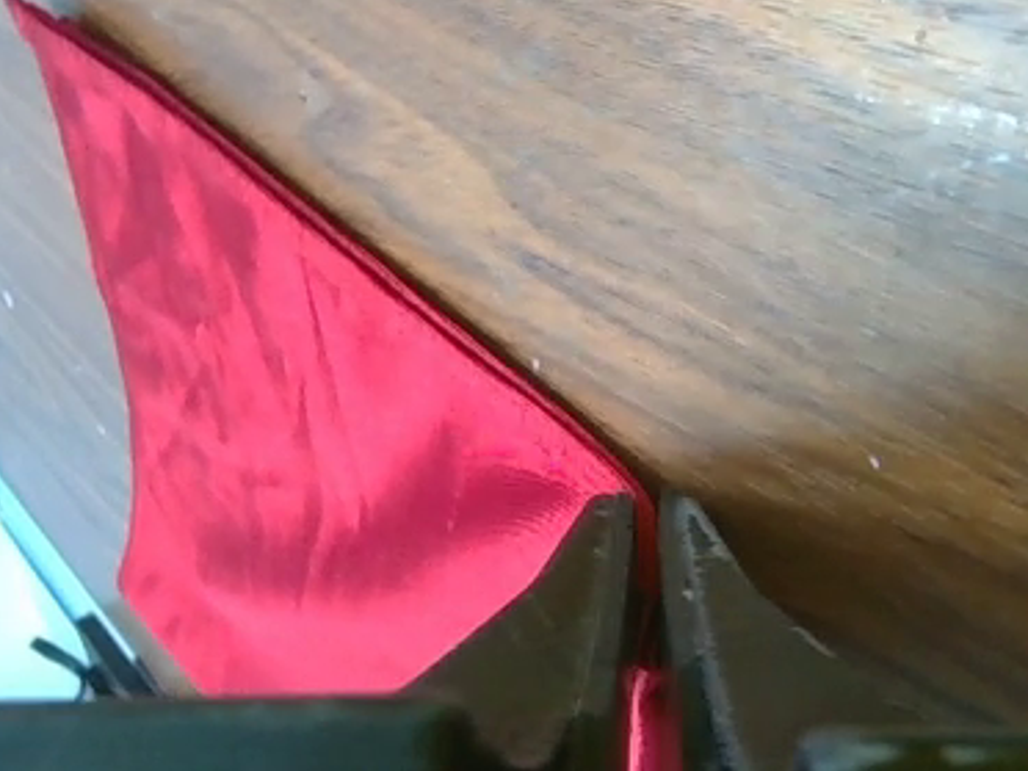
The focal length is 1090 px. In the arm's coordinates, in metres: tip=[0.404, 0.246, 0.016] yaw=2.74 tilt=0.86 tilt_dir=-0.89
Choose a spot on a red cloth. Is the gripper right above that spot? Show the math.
Red cloth: pixel (352, 484)
Where the gripper would land: (672, 502)
Error right in the image: about -0.090 m
Error up in the image: about -0.039 m
Image right, in the arm's axes = (cos(yaw), sin(yaw)) = (cos(2.74), sin(2.74)) = (-0.920, 0.391)
Image up, in the arm's axes = (-sin(yaw), cos(yaw)) = (-0.391, -0.920)
Move = error right * image right + error up * image up = -0.090 * (-0.920, 0.391) + (-0.039) * (-0.391, -0.920) = (0.098, 0.001) m
Goal = tip + move = (0.404, 0.246) + (0.098, 0.001) = (0.502, 0.247) m
Length of the move = sqrt(0.098^2 + 0.001^2) = 0.098 m
Lined up (within 0.02 m)? 0.098 >= 0.02, so no
